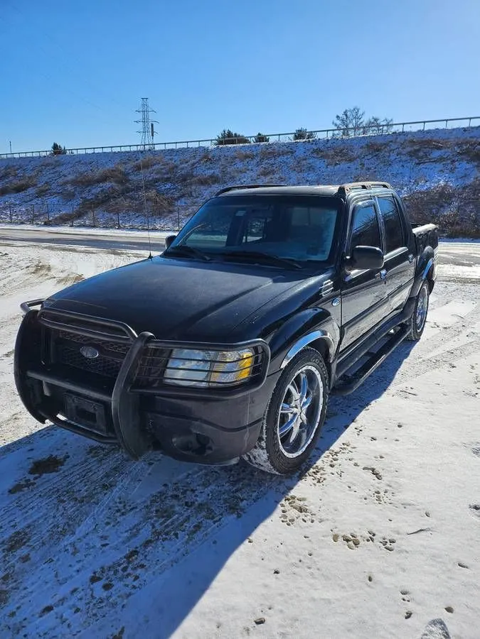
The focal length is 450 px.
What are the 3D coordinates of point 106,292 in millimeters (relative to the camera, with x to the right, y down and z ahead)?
(-923, -189, 3098)

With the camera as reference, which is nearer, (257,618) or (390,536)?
(257,618)

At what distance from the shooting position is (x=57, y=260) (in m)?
11.6

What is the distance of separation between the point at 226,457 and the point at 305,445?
0.87 meters

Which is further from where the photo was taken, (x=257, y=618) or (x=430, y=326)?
(x=430, y=326)

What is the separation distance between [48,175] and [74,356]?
55.1m

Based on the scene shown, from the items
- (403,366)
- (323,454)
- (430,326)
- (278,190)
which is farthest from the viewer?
(430,326)

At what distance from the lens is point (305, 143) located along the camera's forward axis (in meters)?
41.4

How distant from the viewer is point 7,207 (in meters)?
40.0

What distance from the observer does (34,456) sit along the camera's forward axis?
10.8 feet

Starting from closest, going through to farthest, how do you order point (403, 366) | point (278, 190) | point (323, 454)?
point (323, 454) < point (278, 190) < point (403, 366)

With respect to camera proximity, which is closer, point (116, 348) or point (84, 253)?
point (116, 348)

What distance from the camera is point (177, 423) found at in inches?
97.7

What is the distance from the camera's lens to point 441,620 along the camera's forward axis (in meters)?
2.06

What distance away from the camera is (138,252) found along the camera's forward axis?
13.7 m

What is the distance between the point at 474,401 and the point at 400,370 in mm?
903

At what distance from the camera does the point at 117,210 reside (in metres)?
31.7

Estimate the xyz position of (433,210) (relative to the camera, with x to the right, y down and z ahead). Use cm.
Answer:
(1028, -580, 2386)

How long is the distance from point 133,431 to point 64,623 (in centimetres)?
91

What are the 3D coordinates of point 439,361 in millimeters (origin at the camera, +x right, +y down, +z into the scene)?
(2272, 483, 5121)

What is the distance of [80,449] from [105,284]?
127 cm

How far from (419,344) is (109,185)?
1490 inches

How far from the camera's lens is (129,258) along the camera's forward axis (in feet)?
39.7
